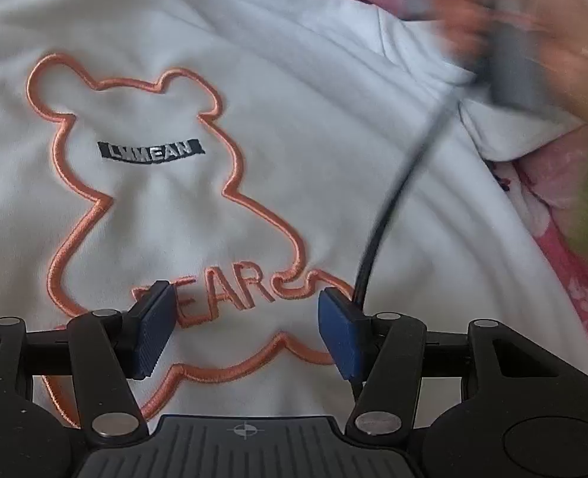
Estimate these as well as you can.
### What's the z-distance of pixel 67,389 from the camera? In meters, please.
Around 0.120 meters

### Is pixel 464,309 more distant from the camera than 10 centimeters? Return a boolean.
True

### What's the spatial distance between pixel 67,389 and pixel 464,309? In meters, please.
Around 0.205 meters

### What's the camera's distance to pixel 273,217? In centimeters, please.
Around 20.3 centimeters

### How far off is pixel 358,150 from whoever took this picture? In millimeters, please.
Around 269 millimeters

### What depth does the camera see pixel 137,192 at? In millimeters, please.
Around 171 millimeters

